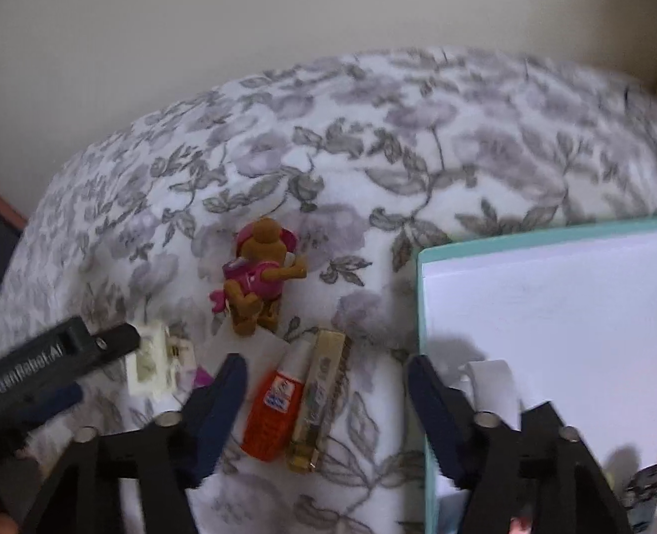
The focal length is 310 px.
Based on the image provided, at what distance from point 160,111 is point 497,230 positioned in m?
0.547

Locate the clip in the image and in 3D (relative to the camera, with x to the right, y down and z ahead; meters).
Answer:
(149,365), at (-0.127, 0.069, 0.184)

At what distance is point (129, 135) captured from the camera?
0.440m

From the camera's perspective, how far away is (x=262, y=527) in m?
0.136

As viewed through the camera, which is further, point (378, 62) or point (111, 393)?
point (378, 62)

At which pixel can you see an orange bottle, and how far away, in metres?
(272, 415), 0.153 metres

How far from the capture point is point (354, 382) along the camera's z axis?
0.169m

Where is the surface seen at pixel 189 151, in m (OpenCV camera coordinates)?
(-0.169, -0.143, 0.330)

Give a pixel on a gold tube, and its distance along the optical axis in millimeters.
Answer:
[319, 405], 149 millimeters

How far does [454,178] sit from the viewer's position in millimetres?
211

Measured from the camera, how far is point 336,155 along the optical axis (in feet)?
0.827

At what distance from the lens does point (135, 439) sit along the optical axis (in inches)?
2.45

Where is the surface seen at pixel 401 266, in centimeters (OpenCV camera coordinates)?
(4.7, -0.1, 19.4)

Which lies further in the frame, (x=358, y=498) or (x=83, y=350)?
(x=358, y=498)

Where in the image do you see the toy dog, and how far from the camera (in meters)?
[259,275], 0.173 meters

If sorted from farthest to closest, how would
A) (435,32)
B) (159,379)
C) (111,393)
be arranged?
(435,32), (111,393), (159,379)

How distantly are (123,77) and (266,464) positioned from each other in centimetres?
63.6

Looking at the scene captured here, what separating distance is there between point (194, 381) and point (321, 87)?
32.7 centimetres

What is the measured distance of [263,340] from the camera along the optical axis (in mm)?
167

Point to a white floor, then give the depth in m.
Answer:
[377,300], 0.188 m

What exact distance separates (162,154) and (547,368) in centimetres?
46.2

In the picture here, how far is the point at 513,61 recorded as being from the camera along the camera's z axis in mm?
271
